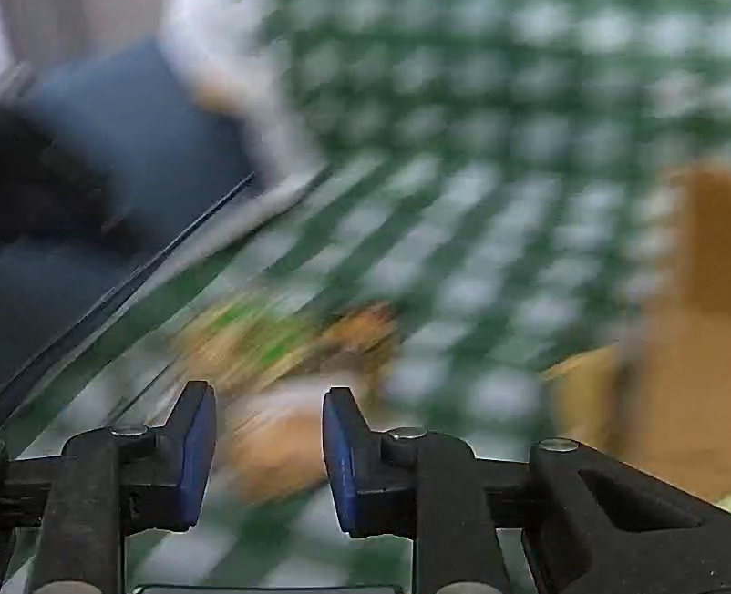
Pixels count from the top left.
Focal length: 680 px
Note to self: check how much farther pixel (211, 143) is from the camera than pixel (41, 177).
Approx. 34.8 centimetres

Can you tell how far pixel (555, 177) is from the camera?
Approx. 63.0 centimetres

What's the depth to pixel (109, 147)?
Approx. 48.6 centimetres

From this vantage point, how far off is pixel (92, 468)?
Approx. 8.1 centimetres

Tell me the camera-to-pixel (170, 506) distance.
Approx. 9.0 centimetres

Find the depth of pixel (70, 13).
Approx. 97.9 centimetres

